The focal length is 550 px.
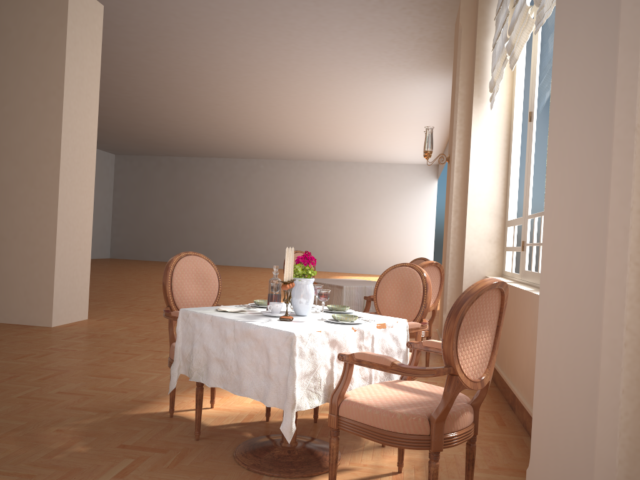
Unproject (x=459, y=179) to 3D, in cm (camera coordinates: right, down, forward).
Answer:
(135, -65, 536)

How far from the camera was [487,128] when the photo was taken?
514cm

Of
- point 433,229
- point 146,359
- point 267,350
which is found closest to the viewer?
point 267,350

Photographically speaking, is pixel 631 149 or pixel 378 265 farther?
pixel 378 265

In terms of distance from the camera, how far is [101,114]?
46.5ft

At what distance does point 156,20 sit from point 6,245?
382 cm

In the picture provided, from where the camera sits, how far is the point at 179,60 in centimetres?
943

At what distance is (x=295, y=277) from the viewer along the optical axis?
2.56 meters

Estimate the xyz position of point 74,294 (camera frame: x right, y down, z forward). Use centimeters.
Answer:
(-271, 52, 612)

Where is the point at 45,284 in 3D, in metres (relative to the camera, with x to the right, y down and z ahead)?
(-2.86, 0.39, 5.77)

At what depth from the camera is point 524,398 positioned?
329cm

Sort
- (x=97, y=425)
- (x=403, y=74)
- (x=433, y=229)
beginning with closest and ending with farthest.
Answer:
(x=97, y=425) → (x=403, y=74) → (x=433, y=229)

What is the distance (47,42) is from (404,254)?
15274 mm

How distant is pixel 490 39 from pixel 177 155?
17198 millimetres

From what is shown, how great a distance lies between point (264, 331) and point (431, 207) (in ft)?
58.8

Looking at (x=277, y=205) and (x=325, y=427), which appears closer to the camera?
(x=325, y=427)

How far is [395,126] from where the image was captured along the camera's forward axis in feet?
45.0

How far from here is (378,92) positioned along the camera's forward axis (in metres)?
10.8

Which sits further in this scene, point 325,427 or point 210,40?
point 210,40

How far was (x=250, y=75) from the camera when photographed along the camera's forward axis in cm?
1007

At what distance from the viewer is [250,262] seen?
20549mm

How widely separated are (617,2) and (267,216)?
1949cm

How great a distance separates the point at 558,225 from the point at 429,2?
601 centimetres
